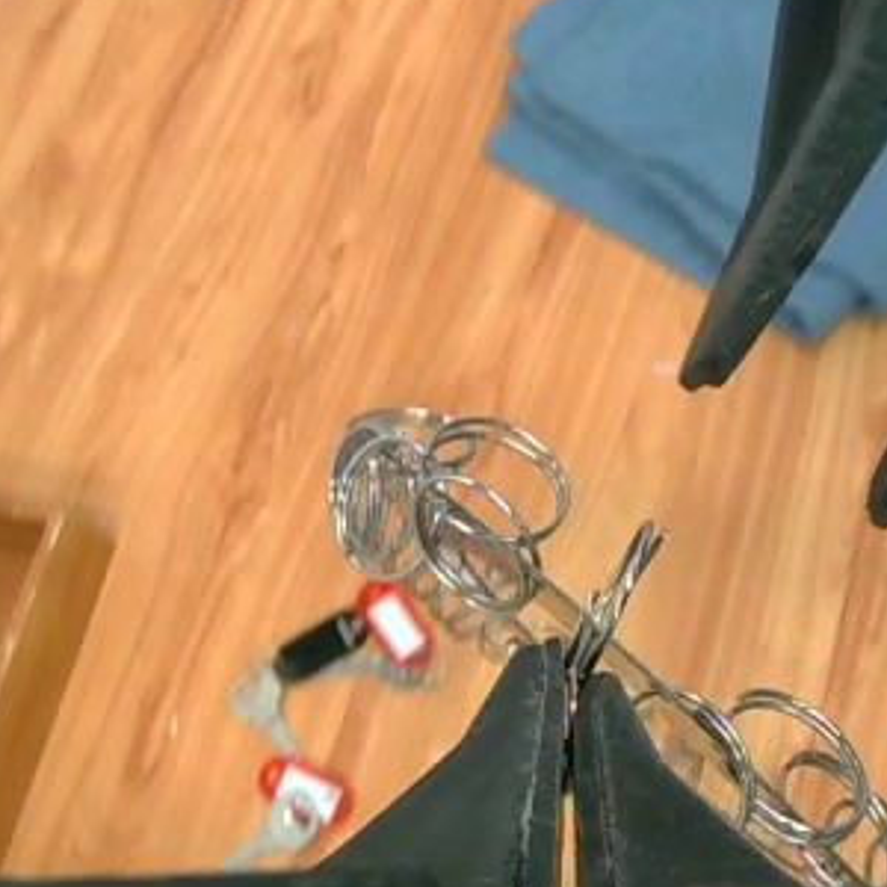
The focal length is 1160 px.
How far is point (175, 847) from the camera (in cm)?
52.0
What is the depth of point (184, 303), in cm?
62.2
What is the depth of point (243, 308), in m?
0.614
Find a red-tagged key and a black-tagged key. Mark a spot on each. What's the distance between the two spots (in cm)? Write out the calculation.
Red-tagged key: at (297, 779), depth: about 51.9 cm
Black-tagged key: at (341, 631), depth: about 53.7 cm
Gap in the image plane: about 6.7 cm
Depth gap = 53.7 - 51.9 = 1.8 cm
Total distance = sqrt(gap in the image plane^2 + depth gap^2) = sqrt(6.7^2 + 1.8^2) = 6.9 cm
